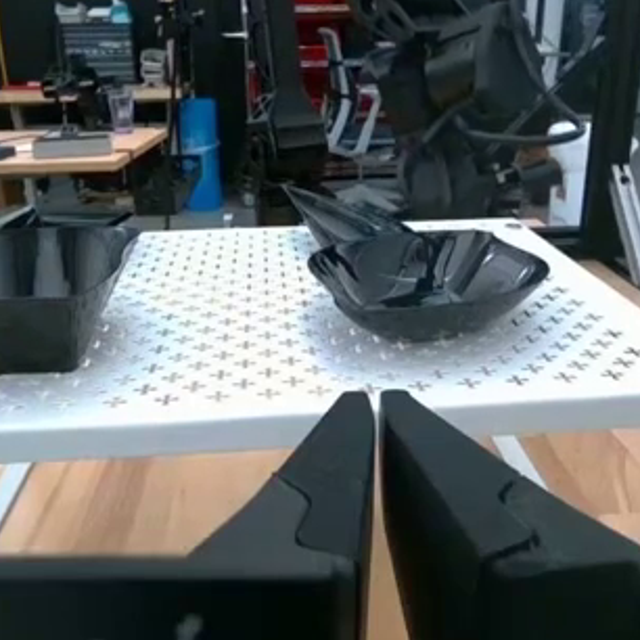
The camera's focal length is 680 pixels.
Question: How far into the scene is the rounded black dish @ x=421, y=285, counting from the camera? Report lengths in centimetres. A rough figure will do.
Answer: 27

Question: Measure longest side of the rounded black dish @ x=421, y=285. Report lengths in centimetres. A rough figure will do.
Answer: 8

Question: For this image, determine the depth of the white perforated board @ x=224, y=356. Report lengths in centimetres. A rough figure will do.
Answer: 24

